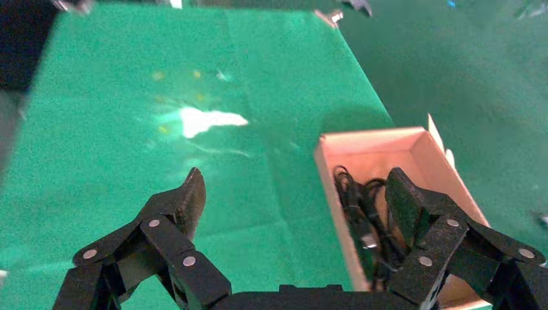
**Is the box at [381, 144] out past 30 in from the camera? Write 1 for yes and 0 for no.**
0

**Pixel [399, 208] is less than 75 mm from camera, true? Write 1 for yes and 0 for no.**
0

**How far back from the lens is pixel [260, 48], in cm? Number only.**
60.0

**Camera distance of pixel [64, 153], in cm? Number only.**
39.0

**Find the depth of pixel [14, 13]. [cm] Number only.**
55.8

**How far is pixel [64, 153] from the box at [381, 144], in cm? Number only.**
47.3

